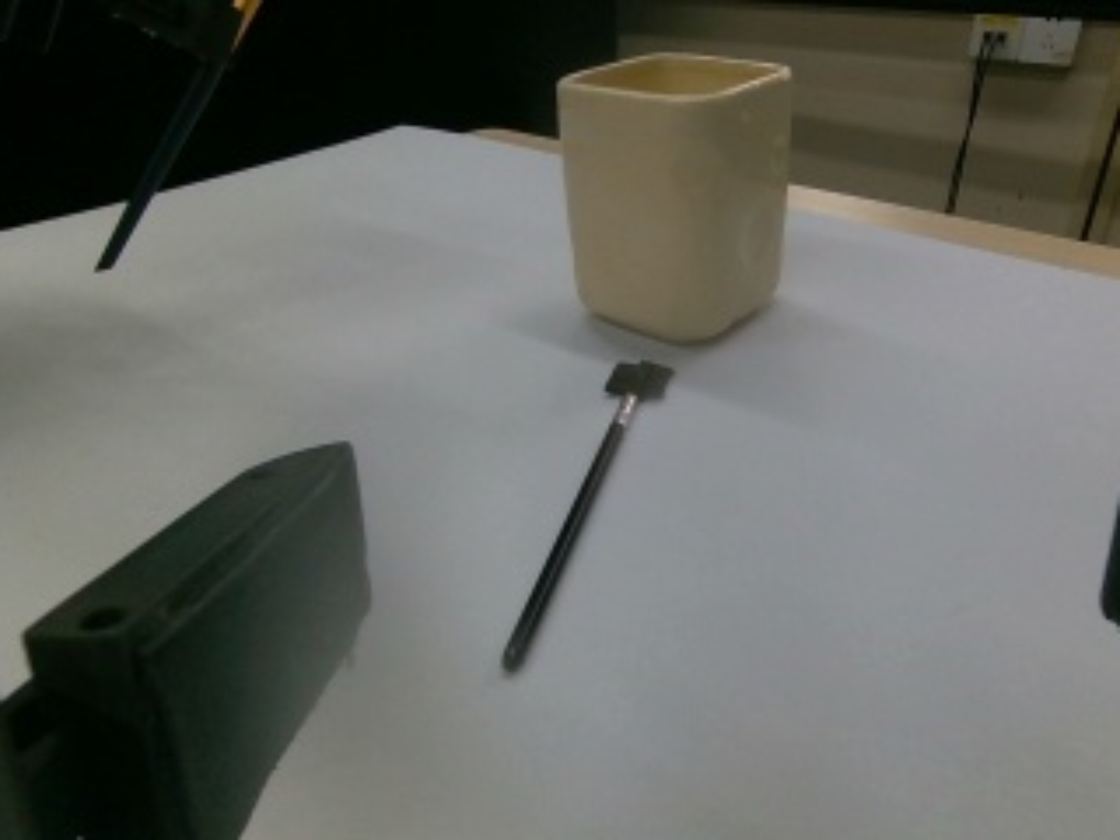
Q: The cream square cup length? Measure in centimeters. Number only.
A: 14.0
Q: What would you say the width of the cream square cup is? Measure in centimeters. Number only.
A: 9.7
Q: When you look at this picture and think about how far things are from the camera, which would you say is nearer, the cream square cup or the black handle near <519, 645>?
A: black handle
